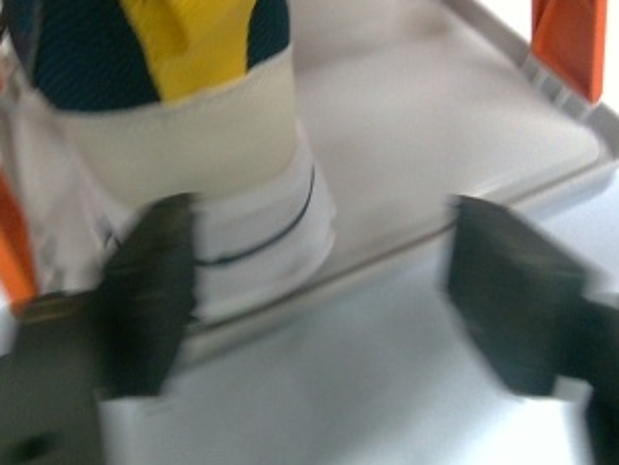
The spot at pixel 469,390 or the spot at pixel 575,216: which one is farther away from the camera? Tell me briefly.

I think the spot at pixel 575,216.

What's the distance from my viewpoint to the spot at pixel 122,325? Tell me briefly.

Maybe 67 millimeters.

From the camera, how far is the spot at pixel 327,128? Tell me briefly.

The spot at pixel 327,128 sits about 196 millimeters away.

Work out how far the spot at pixel 250,413 is from the camera's viewpoint. Tell me briefly.

134 millimeters.

the depth at the spot at pixel 346,352? Tell me briefly.

Somewhere near 145 millimeters.

What's the camera's distance to the spot at pixel 126,449? Tell me briefly.

The camera is 126 millimeters from the spot at pixel 126,449.

